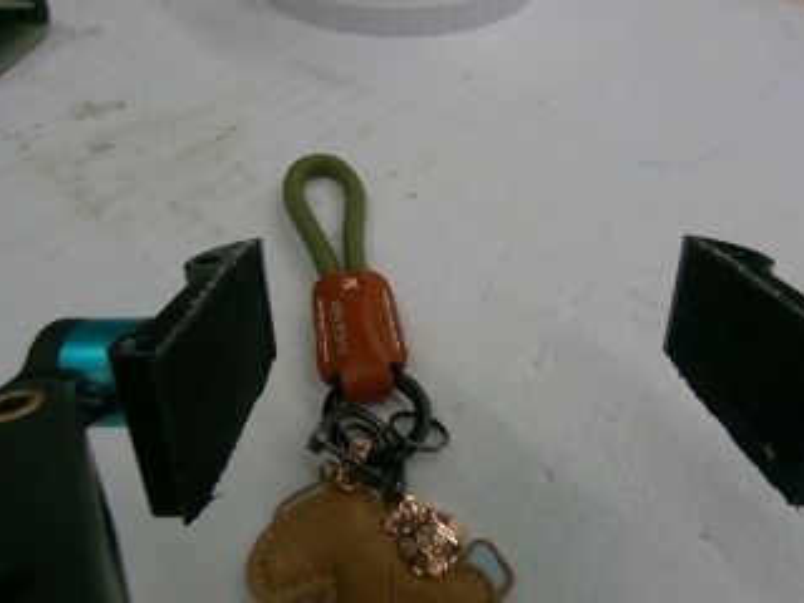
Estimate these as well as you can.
Q1. i need the depth for the tan leather horse charm at pixel (x=325, y=559)
A1. 4.4 inches.

Q2. Can I get the width of the orange tag at pixel (x=363, y=353)?
A2. 0.9 inches.

Q3. How far is the orange tag at pixel (x=363, y=353) from where the picture was taken?
A3. 5.6 inches.

